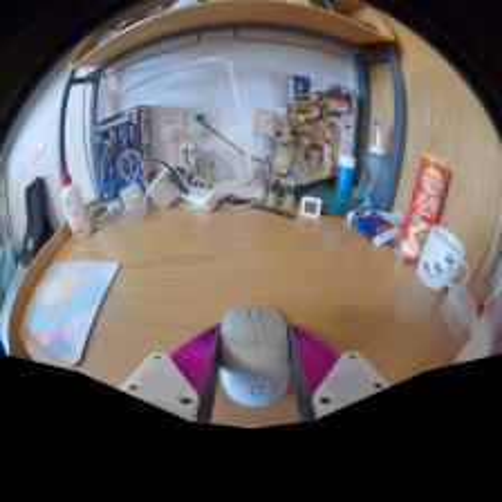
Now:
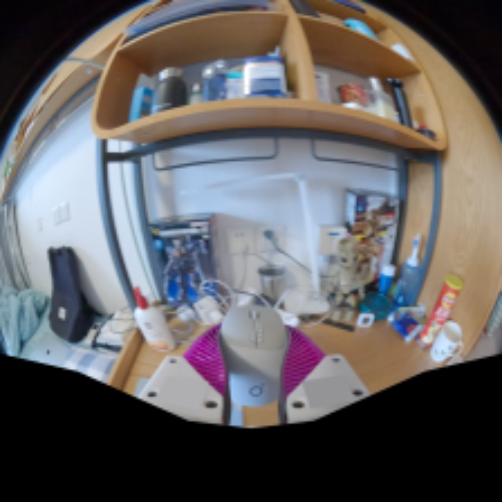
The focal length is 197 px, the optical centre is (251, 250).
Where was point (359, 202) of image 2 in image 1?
[298, 82]
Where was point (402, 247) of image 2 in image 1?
[367, 147]
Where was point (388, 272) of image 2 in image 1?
[347, 163]
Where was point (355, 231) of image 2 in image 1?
[296, 111]
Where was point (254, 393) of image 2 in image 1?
moved
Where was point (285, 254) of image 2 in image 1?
[218, 138]
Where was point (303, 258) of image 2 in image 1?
[239, 144]
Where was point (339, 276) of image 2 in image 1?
[276, 156]
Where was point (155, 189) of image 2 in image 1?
[107, 99]
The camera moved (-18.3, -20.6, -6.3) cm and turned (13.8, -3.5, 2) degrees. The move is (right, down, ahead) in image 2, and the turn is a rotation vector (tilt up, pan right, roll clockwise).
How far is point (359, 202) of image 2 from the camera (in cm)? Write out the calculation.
Match in image 1: (298, 82)
Lens distortion: too large to triangulate
Depth ≈ 50.1 cm
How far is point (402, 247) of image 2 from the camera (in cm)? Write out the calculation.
Match in image 1: (367, 147)
Lens distortion: too large to triangulate
Depth ≈ 57.6 cm
